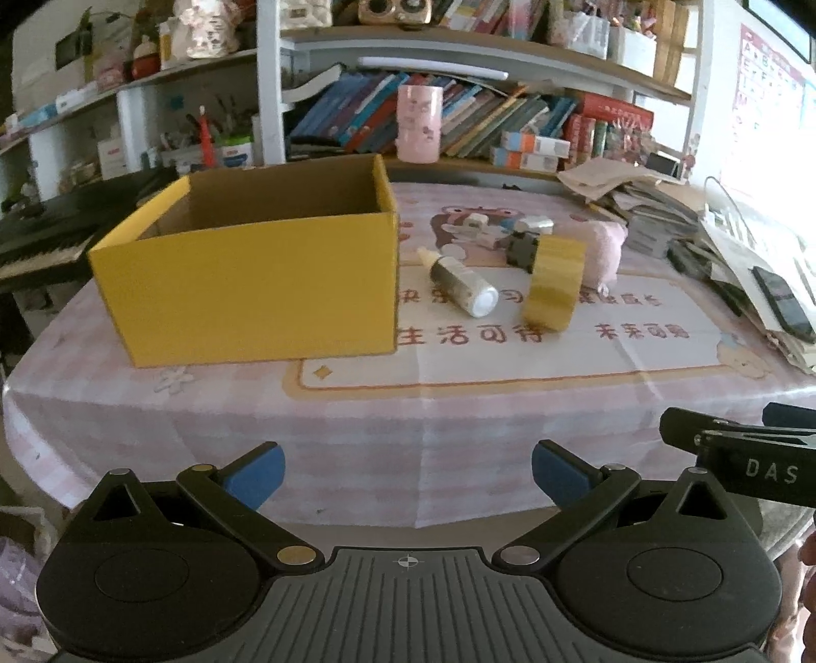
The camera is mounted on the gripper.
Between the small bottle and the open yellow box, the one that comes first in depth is the open yellow box.
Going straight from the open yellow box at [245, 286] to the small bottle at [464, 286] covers eight inches.
